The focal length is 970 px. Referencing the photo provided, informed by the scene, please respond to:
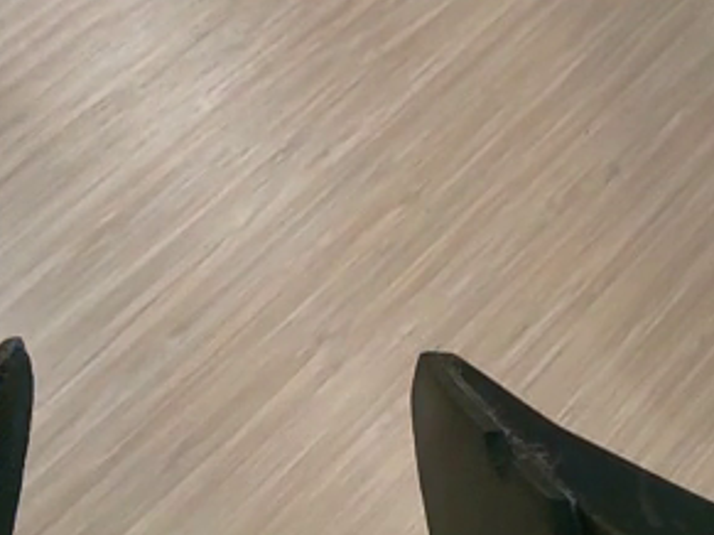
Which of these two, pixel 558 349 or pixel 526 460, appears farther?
pixel 558 349

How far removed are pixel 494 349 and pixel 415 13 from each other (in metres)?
0.132

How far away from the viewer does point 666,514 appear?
87 mm

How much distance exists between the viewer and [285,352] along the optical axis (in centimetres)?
30.7

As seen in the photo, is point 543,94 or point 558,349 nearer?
point 543,94

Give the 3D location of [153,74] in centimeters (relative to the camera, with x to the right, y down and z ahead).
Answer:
(-5.5, -5.2, 25.3)

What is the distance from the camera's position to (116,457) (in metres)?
0.277

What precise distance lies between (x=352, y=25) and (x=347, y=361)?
0.360ft

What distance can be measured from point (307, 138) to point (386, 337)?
0.259 feet

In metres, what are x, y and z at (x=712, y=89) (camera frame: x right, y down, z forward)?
(0.145, -0.073, 0.412)

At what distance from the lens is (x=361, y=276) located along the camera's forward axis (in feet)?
1.045

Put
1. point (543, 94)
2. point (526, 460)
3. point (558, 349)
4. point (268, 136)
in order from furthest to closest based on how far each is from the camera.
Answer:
point (558, 349)
point (543, 94)
point (268, 136)
point (526, 460)

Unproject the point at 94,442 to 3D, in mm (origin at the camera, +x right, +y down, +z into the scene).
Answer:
(-75, 50, 271)

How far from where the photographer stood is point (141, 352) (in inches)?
10.74

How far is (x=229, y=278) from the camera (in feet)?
0.936

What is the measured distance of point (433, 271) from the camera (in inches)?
13.31

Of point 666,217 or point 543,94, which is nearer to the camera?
point 543,94

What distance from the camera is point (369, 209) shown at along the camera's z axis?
31.3cm

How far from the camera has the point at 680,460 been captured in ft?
1.549

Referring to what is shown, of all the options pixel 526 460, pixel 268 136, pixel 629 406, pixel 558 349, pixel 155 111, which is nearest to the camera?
pixel 526 460

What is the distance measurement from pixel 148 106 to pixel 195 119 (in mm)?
15

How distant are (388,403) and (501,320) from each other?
0.057m

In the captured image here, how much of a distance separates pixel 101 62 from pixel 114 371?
0.087m
